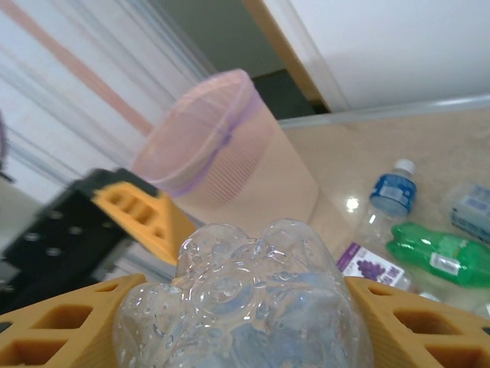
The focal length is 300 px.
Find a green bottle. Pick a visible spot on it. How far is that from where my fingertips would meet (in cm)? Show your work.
Where the fingertips would meet: pixel (245, 290), depth ≈ 9.4 cm
Green bottle: pixel (452, 257), depth ≈ 37.1 cm
Forward = object depth - fingertip depth = 37.1 - 9.4 = 27.7 cm
Right of the fingertips ≈ 25.9 cm
Down from the fingertips ≈ 5.9 cm
Total distance = √(forward² + right² + down²) = √(27.7² + 25.9² + 5.9²) = 38.4 cm
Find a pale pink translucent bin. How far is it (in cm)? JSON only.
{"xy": [220, 153], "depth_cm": 44.4}
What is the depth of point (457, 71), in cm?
60.2
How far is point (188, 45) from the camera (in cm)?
83.8
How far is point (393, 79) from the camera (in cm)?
69.3
